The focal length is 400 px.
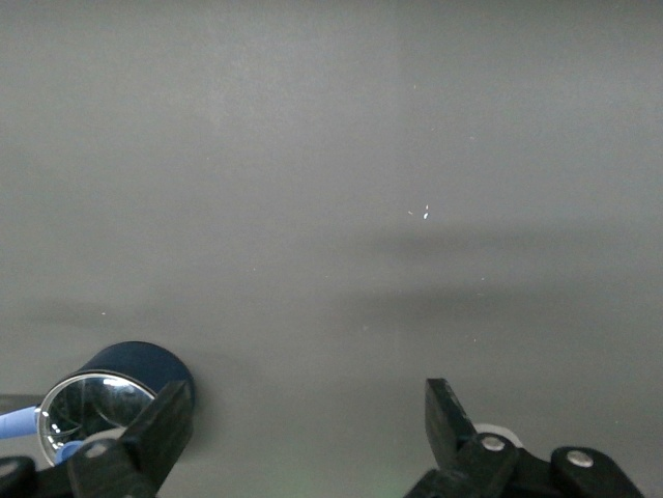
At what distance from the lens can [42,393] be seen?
0.583 meters

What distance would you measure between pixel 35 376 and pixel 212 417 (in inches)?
10.31

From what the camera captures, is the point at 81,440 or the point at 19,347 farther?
the point at 19,347

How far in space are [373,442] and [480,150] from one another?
0.427 metres

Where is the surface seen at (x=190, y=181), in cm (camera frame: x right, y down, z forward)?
(-17.7, -8.8, 49.0)

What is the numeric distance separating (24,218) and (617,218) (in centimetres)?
74.4

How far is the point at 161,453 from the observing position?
0.125 m

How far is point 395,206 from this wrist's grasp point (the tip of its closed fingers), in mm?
357

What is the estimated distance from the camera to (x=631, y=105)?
0.449 m

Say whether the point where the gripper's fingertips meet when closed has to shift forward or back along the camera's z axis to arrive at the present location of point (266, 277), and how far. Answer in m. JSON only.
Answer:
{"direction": "forward", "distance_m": 0.356}

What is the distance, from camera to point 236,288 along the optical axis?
1.726 ft

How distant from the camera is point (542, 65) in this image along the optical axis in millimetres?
441

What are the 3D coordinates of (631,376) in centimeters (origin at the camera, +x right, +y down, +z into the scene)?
(40.3, 16.7, 54.1)

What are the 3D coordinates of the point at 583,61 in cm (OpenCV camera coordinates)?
(27.4, -21.1, 43.9)

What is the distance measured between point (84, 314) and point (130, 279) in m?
0.089

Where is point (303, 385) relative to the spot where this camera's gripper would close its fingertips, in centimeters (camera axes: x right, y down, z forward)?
(-3.4, 12.2, 39.8)

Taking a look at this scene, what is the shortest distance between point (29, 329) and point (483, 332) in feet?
2.043

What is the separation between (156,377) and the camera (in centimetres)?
51.1

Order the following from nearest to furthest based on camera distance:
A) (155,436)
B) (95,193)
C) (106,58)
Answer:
(155,436) → (106,58) → (95,193)

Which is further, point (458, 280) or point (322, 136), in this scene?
point (458, 280)

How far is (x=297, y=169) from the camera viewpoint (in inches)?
18.97

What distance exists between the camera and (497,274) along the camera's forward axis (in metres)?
0.509

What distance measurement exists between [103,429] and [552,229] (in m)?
0.623

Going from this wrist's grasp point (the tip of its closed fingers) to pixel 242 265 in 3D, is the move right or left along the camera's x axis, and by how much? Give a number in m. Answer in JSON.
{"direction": "left", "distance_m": 0.108}

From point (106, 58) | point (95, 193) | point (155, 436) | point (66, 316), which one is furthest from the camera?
point (66, 316)

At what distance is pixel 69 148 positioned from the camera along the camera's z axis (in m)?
0.485

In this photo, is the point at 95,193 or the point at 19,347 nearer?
the point at 95,193
